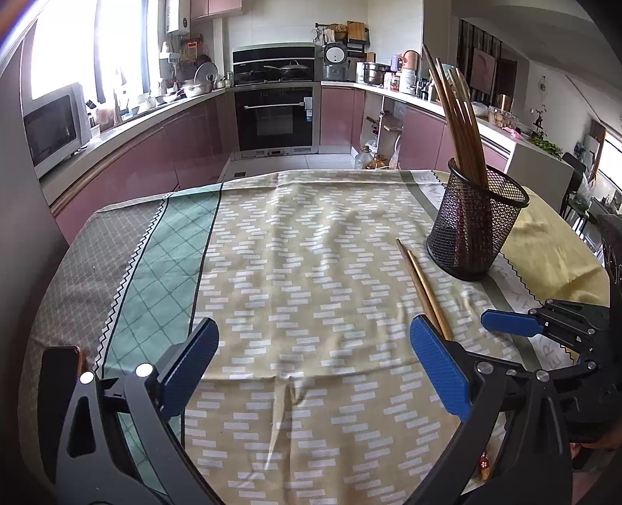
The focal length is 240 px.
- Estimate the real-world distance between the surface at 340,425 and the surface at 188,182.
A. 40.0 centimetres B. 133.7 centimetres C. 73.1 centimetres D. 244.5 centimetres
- B
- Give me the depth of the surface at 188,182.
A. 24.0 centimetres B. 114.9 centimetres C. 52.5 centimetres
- B
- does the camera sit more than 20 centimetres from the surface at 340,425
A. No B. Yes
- A
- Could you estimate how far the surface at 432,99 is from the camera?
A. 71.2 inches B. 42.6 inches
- B
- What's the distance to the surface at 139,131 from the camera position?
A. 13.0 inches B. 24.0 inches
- B
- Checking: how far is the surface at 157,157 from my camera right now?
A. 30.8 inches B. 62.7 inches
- A
